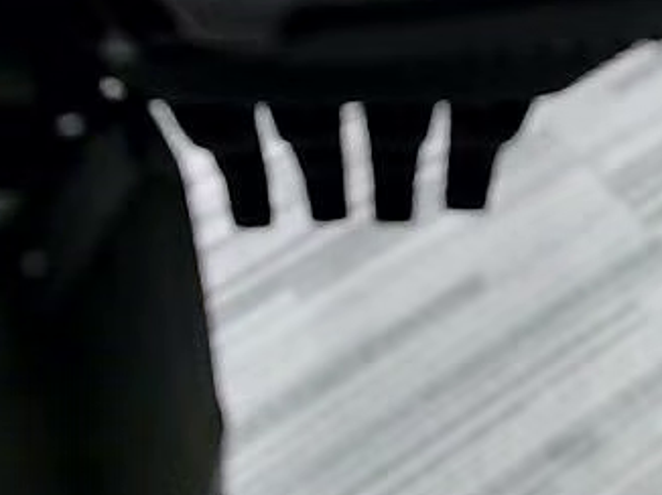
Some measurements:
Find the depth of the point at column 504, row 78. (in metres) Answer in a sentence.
From the lens, the point at column 504, row 78 is about 0.071 m away.
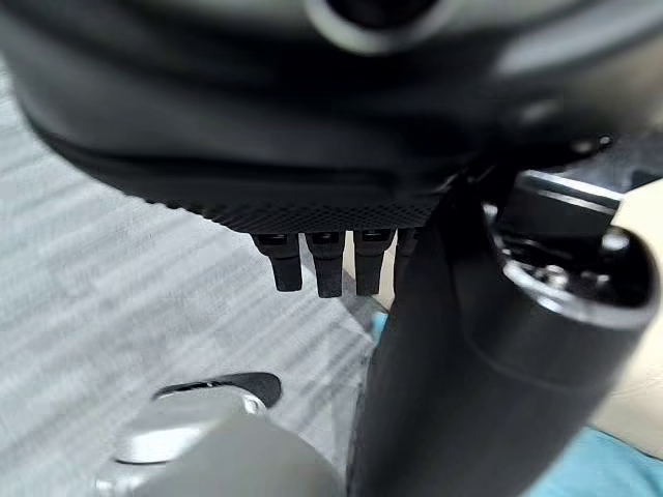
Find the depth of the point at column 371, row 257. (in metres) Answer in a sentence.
From the lens, the point at column 371, row 257 is about 0.143 m away.
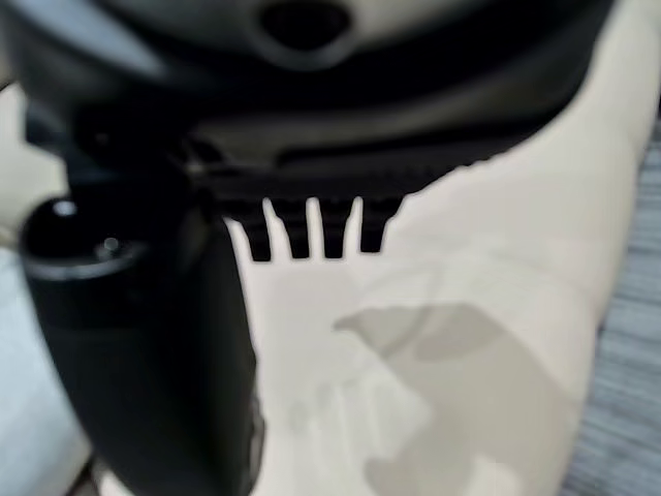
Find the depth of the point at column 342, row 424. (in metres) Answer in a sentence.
From the lens, the point at column 342, row 424 is about 0.226 m away.
